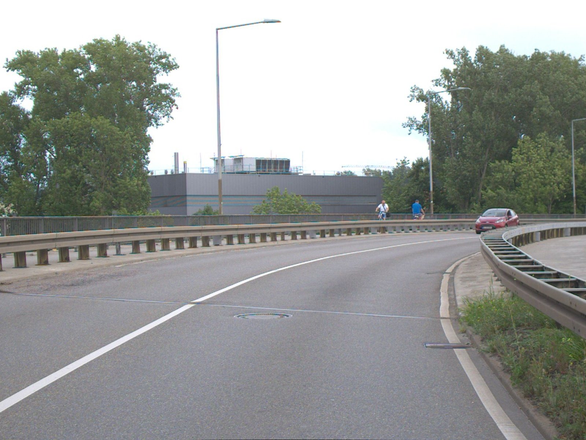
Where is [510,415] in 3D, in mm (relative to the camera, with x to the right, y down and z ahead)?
(1597, 1428, 9243)

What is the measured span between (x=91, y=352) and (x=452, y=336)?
4.34 m

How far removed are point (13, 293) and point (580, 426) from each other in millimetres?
12803

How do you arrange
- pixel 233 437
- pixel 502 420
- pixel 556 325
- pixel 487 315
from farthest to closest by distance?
pixel 487 315, pixel 556 325, pixel 502 420, pixel 233 437

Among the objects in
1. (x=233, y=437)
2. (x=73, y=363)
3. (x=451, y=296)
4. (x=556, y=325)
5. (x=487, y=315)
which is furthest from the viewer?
(x=451, y=296)

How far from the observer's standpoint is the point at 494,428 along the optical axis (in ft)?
28.6

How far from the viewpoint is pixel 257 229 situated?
42.9 metres

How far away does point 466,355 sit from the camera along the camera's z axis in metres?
12.6

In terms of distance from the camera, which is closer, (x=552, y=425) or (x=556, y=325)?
(x=552, y=425)

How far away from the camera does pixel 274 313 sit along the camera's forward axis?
55.8 feet

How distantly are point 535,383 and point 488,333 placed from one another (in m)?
3.88

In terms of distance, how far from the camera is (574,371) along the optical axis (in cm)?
963

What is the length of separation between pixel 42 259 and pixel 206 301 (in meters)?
9.37

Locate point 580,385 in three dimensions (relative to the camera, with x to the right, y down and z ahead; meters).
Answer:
(2.01, 1.15, 8.78)

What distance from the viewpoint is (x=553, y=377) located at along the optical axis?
9.72m

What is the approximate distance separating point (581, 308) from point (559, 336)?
211 centimetres

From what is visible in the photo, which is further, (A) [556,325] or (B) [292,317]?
(B) [292,317]

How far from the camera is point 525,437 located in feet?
27.7

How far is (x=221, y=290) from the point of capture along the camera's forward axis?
19963mm

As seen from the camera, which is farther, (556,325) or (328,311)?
(328,311)

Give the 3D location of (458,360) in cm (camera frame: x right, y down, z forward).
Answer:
(162, 136, 1230)

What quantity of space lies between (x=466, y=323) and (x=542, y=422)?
713 centimetres

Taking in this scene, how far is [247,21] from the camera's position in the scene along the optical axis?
50.0m
